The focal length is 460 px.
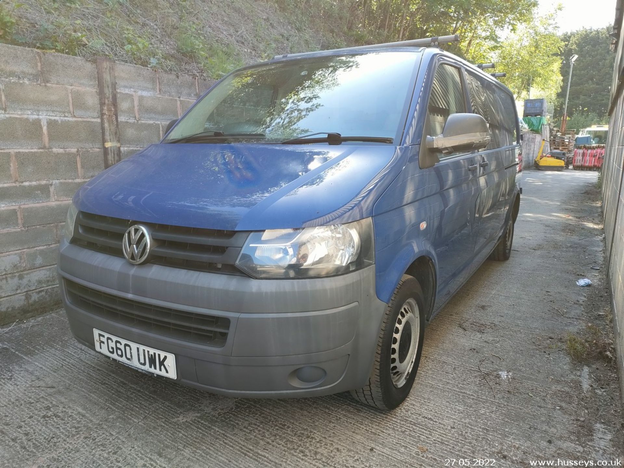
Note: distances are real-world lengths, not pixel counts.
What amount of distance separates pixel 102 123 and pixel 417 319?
309 cm

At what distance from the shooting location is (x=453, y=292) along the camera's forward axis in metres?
3.30

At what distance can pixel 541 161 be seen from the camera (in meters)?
22.0

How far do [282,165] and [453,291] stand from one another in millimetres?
1733

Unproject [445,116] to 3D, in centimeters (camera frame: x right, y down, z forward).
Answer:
(87, -77, 299)

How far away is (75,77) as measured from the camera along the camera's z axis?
145 inches

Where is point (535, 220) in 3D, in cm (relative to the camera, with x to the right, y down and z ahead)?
(402, -24, 824)

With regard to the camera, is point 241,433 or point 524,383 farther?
point 524,383

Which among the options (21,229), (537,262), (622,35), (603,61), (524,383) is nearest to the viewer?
(524,383)

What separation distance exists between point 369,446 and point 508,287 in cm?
289

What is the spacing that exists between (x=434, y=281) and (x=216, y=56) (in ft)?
15.9

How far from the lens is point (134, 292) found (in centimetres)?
200

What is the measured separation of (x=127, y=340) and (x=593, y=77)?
76513 mm

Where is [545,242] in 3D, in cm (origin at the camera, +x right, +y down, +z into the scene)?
(332, 12, 650)

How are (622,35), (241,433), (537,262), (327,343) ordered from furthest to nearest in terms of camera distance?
(622,35)
(537,262)
(241,433)
(327,343)

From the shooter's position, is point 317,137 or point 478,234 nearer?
point 317,137

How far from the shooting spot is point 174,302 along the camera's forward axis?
75.0 inches

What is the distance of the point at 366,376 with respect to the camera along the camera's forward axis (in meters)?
2.07

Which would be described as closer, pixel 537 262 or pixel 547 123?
pixel 537 262

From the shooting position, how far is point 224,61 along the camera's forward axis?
612cm

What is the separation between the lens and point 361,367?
203 cm

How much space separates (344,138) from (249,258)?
3.30ft

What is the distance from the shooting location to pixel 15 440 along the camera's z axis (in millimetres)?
2184
